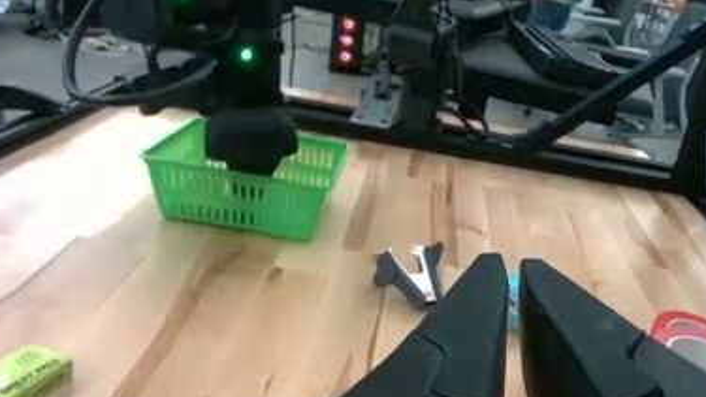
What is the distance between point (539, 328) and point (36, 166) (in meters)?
0.56

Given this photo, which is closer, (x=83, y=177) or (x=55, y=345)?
(x=55, y=345)

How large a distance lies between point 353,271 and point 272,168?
10.9 cm

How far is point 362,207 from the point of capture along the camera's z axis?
53.7 centimetres

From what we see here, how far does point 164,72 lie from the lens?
451mm

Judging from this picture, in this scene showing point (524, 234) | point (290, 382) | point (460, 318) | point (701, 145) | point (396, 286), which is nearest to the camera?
point (460, 318)

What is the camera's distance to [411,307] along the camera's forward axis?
0.42 m

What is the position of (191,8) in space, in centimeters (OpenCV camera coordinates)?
(-10.0, -12.1, 40.3)

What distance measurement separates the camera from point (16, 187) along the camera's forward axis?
1.715 feet

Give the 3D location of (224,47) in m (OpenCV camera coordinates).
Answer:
(-0.089, -0.108, 0.452)

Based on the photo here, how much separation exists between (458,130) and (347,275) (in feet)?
1.25

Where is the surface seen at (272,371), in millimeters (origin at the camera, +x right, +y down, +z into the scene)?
(-43, 97, 359)

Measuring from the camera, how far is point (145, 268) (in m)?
0.44

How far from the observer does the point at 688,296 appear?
0.47m

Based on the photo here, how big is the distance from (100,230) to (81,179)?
0.275 feet

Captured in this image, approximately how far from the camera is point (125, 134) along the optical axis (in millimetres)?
626

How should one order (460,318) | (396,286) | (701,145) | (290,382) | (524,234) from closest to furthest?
(460,318), (290,382), (396,286), (524,234), (701,145)

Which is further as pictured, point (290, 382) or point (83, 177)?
point (83, 177)

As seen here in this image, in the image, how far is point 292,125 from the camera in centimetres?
48.2

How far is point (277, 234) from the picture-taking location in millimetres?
490

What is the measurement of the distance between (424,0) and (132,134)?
33.0cm

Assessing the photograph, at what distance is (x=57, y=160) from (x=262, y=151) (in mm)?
202
